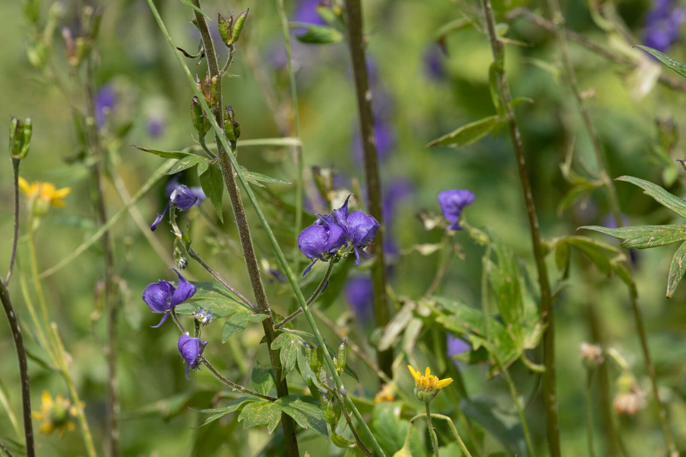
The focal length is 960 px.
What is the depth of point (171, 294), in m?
0.366
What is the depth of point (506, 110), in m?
0.427
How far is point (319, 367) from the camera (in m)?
0.358
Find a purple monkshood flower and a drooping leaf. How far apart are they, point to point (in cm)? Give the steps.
Purple monkshood flower: at (356, 227), depth ~ 36.9 cm
Drooping leaf: at (468, 133), depth ~ 43.0 cm
Difference across the image ~ 6.6 cm
Depth difference = 43.0 - 36.9 = 6.1 cm
Total distance = sqrt(difference across the image**2 + depth difference**2) = sqrt(6.6**2 + 6.1**2) = 9.0 cm
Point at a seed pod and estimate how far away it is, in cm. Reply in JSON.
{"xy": [20, 137], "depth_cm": 40.7}
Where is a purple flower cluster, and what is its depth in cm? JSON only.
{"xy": [338, 235], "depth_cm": 36.6}
